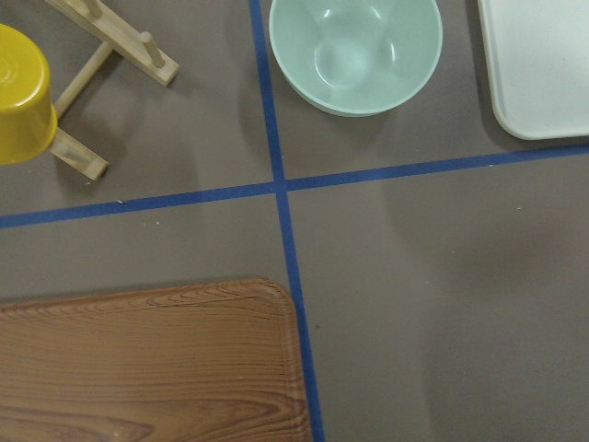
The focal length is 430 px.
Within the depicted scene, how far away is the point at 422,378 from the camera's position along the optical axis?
36.5cm

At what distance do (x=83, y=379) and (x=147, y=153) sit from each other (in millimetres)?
190

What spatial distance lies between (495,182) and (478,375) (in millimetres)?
169

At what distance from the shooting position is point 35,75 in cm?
27.1

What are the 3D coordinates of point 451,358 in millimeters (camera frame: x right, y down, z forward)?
(135, 117, 368)

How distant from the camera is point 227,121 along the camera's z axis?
373 millimetres

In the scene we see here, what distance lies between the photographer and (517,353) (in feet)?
1.212

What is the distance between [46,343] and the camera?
1.104 ft

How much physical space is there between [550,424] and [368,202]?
24.7cm

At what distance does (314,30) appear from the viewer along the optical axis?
0.366 metres

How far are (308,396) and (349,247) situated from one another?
0.130m

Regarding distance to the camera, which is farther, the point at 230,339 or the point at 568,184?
the point at 568,184

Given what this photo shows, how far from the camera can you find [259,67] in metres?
0.377

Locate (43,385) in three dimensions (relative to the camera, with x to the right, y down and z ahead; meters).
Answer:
(-0.197, 0.128, 0.334)

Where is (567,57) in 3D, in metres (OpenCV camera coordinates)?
(0.251, -0.152, 0.391)

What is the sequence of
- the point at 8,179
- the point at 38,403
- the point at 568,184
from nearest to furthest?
the point at 38,403 → the point at 8,179 → the point at 568,184

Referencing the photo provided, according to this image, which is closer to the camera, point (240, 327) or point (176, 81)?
point (240, 327)

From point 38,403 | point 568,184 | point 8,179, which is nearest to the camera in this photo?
point 38,403

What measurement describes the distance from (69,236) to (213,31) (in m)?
0.215

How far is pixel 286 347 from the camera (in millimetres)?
349

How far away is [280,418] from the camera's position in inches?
13.51

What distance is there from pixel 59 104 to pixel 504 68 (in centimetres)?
38.9
